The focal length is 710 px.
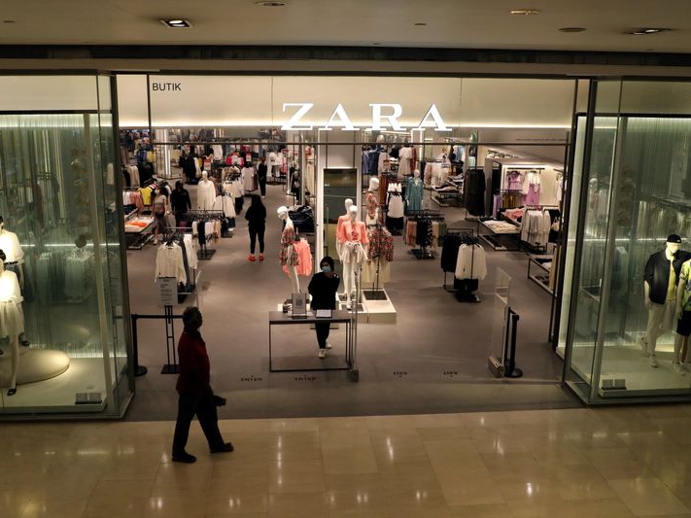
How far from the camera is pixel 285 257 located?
985cm

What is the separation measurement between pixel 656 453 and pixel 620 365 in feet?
4.30

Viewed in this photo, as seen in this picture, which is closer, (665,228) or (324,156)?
(665,228)

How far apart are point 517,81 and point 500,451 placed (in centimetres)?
415

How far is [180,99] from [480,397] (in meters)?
4.70

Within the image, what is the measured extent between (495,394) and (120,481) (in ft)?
13.4

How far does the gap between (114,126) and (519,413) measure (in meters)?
5.11

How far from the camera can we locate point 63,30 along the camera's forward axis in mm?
6053

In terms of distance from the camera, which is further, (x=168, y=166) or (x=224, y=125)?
(x=168, y=166)

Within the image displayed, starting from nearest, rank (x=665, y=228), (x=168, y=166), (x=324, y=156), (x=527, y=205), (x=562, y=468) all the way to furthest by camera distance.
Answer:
1. (x=562, y=468)
2. (x=665, y=228)
3. (x=324, y=156)
4. (x=527, y=205)
5. (x=168, y=166)

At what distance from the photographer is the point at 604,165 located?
7494 millimetres

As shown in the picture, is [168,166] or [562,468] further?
[168,166]

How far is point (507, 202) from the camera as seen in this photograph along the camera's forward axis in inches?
652

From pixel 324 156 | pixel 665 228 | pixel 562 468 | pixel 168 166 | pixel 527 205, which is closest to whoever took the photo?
pixel 562 468

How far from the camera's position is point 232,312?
10.5 meters

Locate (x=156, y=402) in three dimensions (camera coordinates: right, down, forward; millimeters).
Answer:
(-2020, 1541, 7553)

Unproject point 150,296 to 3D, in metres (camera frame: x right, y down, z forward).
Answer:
(-3.15, 0.61, 11.38)

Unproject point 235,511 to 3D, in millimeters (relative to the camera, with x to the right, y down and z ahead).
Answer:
(-874, 2009, 5609)

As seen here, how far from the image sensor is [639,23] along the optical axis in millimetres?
5295

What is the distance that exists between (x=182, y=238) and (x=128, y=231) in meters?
2.93

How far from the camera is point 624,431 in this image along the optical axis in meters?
7.05

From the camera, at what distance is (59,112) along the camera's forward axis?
664 centimetres

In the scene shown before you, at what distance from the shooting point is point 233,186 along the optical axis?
1825cm
